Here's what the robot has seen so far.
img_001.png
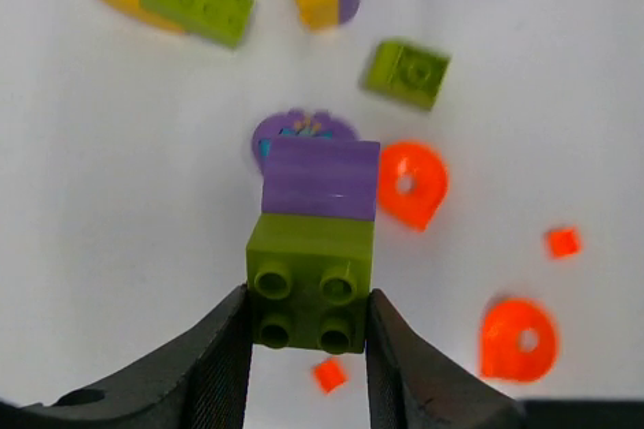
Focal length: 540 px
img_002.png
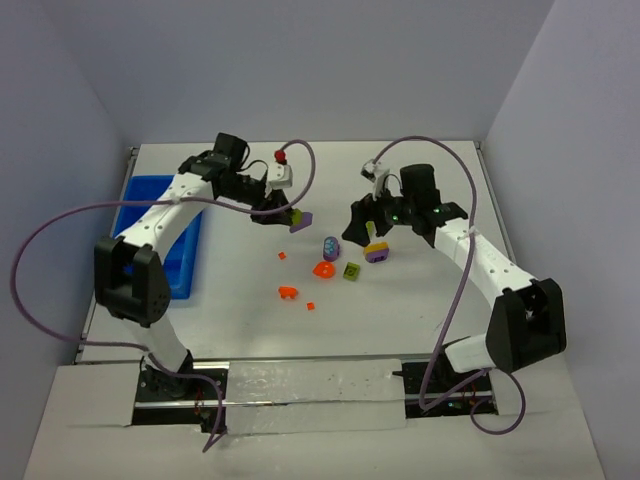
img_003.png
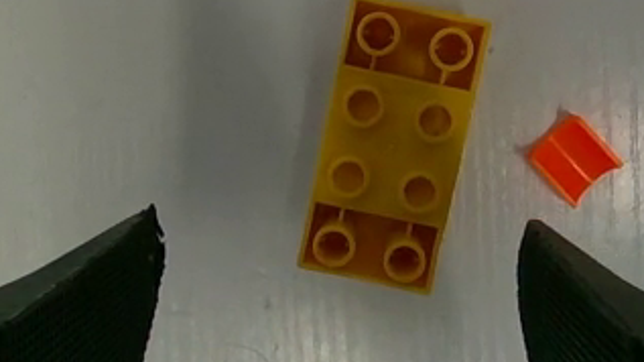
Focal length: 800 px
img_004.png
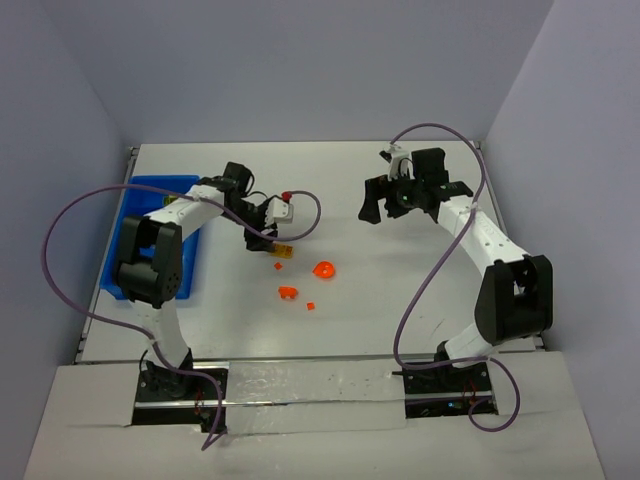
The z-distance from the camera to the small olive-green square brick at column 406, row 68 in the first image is 331 mm.
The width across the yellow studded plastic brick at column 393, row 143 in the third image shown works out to 31 mm.
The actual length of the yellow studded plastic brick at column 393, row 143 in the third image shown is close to 62 mm.
